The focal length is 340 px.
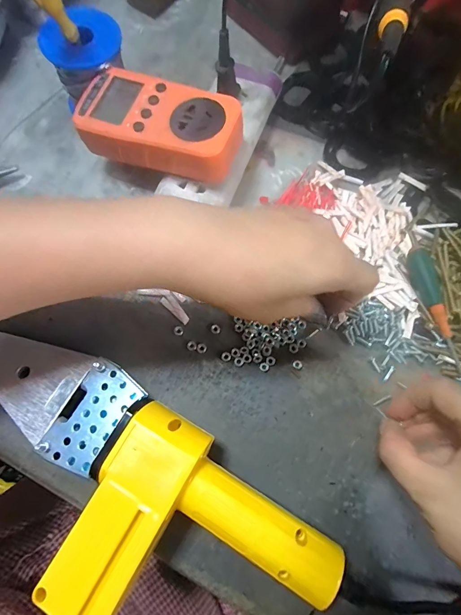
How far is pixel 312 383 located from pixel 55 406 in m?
0.187

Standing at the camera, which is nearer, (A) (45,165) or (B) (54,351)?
(B) (54,351)

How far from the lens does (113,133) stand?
10.14 inches

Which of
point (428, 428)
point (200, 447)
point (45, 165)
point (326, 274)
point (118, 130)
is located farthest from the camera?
point (45, 165)

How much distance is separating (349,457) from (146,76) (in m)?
0.338

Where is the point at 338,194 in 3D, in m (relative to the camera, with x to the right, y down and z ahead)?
(0.098, -0.102, 0.304)

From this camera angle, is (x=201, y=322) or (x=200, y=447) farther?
(x=201, y=322)

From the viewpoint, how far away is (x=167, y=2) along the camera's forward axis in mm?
374

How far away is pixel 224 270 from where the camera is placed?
0.169 m

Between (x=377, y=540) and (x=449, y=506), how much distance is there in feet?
0.271

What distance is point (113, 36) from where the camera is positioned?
28.0cm

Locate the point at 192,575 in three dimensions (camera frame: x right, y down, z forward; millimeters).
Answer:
(-25, 177, 223)

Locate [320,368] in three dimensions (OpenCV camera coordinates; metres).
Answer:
(0.072, 0.049, 0.268)

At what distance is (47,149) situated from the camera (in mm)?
317

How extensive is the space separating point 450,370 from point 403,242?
0.370ft

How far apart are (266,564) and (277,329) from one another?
5.95 inches

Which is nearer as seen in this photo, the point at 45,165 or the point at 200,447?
the point at 200,447

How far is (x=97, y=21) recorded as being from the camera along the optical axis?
28.1 centimetres

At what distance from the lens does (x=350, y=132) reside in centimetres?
32.9

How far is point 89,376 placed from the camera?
0.235 meters

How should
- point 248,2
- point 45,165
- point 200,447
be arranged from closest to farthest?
point 200,447
point 45,165
point 248,2

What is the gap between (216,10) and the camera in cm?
38.1

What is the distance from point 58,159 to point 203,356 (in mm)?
229
